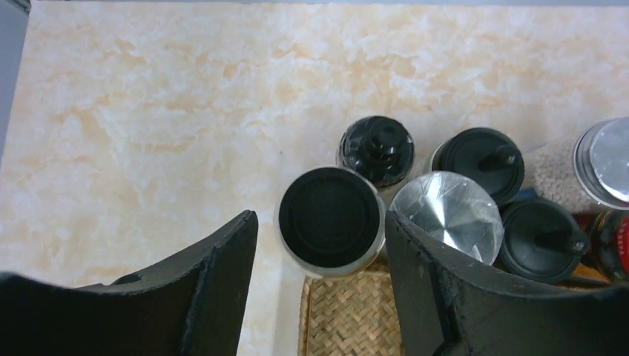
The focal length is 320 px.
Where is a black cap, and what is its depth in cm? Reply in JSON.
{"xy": [481, 155], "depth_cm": 23.8}
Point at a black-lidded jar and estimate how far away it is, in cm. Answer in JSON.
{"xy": [376, 146], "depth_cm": 21.6}
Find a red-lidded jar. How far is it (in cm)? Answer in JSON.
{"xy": [606, 257], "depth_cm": 22.0}
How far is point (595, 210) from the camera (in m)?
0.226
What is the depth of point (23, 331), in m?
0.036
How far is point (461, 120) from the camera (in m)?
0.357
